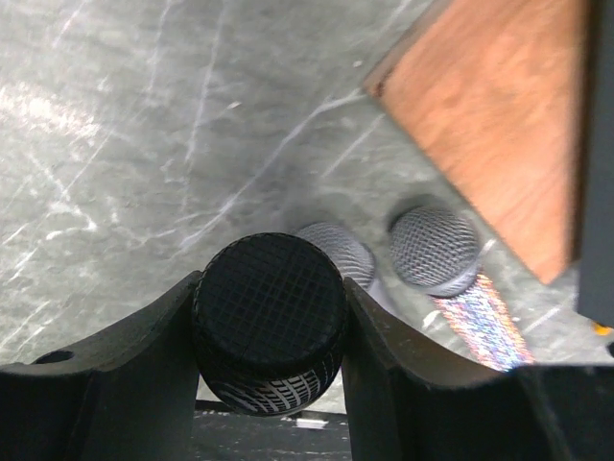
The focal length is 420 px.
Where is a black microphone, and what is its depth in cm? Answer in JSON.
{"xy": [271, 331], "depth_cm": 11.0}
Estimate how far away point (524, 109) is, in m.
0.221
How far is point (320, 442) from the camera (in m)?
0.365
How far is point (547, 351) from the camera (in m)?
0.388
